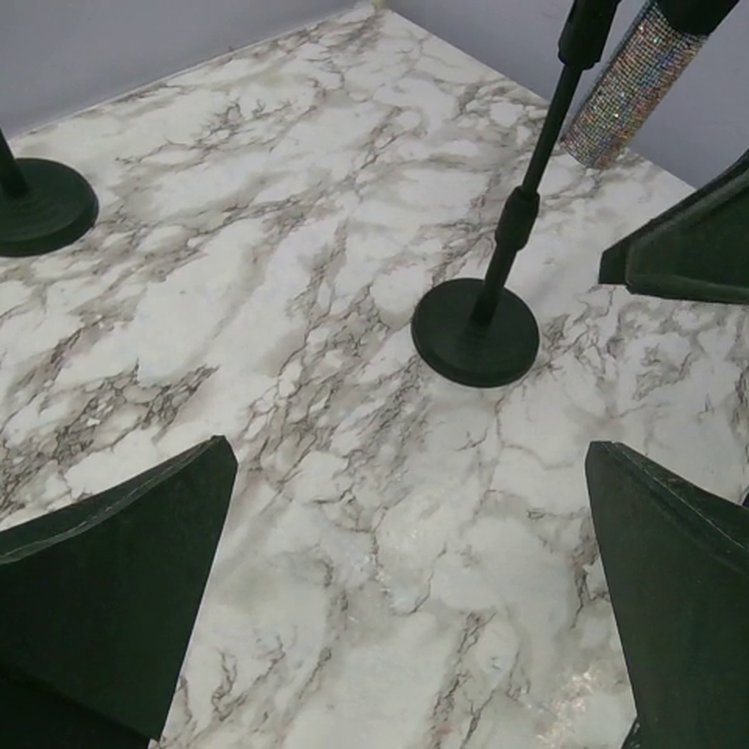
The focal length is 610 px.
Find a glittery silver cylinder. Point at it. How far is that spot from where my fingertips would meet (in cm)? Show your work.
Where the fingertips would meet: at (413, 459), depth ≈ 14.9 cm
Glittery silver cylinder: at (651, 55), depth ≈ 32.1 cm
Ahead = object depth - fingertip depth = 32.1 - 14.9 = 17.2 cm
Right of the fingertips ≈ 11.9 cm
Down from the fingertips ≈ -19.2 cm
Total distance = √(ahead² + right² + down²) = √(17.2² + 11.9² + (-19.2)²) = 28.4 cm
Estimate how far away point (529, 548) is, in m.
0.428
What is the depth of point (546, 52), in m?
0.773
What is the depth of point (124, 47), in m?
0.612
